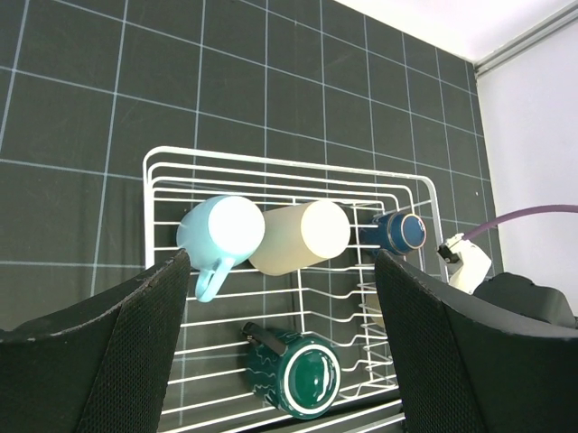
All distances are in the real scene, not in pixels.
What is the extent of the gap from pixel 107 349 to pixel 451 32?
3.040ft

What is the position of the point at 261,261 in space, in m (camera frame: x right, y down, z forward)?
(-0.035, 0.052, 0.432)

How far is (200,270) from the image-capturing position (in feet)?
1.317

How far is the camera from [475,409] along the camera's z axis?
7.4 cm

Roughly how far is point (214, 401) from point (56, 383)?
40.8cm

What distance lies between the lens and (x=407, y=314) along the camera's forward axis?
0.113 meters

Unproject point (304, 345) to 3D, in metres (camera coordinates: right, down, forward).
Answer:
(0.016, 0.136, 0.376)

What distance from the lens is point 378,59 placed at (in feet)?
2.288

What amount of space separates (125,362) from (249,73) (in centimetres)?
52.4

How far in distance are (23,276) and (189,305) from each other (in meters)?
0.174

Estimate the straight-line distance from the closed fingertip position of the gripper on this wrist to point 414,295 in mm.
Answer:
59

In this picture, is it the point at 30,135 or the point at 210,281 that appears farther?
the point at 30,135

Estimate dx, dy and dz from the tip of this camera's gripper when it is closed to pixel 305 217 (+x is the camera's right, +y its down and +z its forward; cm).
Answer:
(1.9, -1.9, 20.5)

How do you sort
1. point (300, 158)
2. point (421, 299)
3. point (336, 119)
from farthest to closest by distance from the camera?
point (336, 119)
point (300, 158)
point (421, 299)

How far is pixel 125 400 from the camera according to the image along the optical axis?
0.091 metres

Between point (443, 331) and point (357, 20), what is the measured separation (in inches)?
29.16

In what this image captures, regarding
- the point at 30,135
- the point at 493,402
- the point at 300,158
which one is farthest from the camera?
the point at 300,158

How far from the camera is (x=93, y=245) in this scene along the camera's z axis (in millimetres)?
397

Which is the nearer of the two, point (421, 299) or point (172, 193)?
point (421, 299)

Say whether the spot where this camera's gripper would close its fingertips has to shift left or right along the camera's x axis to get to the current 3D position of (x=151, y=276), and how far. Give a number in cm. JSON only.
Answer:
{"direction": "left", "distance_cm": 4.2}

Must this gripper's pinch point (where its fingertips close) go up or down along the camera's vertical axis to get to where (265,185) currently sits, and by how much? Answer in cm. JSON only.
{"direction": "up", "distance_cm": 6.6}

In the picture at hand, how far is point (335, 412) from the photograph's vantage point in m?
0.494

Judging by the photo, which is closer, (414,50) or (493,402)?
(493,402)

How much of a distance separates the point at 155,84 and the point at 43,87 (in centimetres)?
12.7

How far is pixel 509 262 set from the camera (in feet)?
2.535

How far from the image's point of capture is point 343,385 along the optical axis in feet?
1.671

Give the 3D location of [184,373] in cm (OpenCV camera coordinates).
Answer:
(-12.4, 18.2, 41.5)
